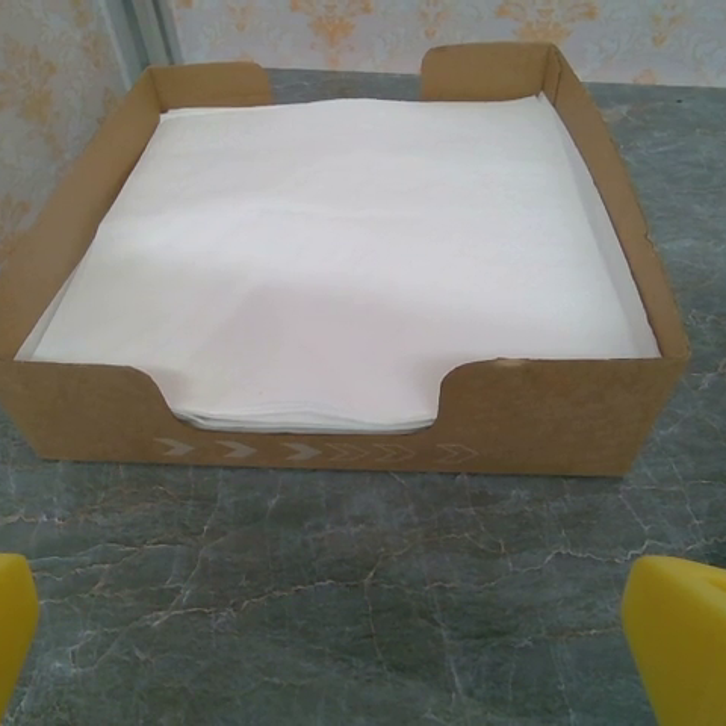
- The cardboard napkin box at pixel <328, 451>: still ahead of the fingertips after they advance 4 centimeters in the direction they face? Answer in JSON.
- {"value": true}
